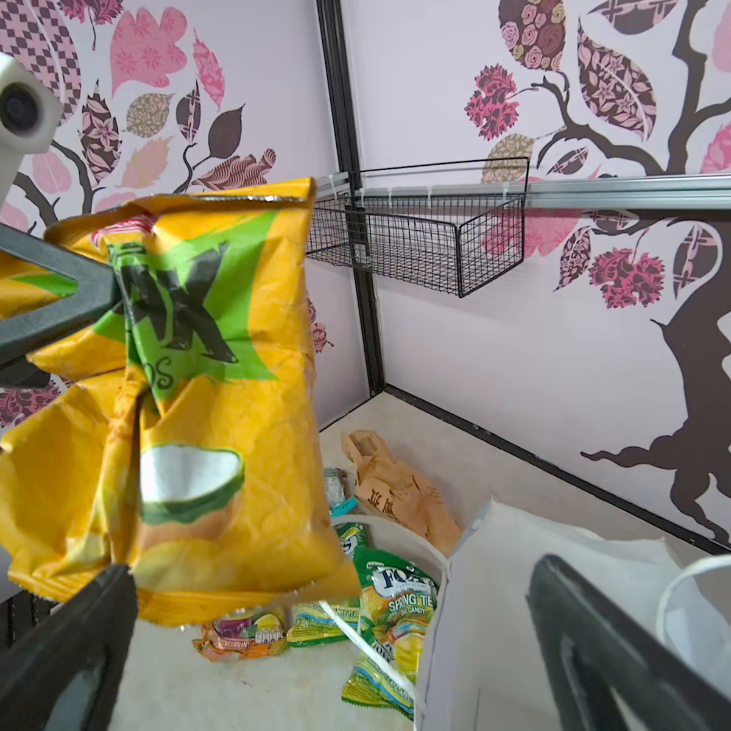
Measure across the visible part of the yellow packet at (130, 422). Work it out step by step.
Physical span: about 13.7 cm
Endpoints: (107, 211), (152, 620)
Apparent span = sqrt((152 - 107)^2 + (620 - 211)^2) = 411 px
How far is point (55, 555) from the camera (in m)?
0.12
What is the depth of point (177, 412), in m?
0.13
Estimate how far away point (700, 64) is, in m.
0.41
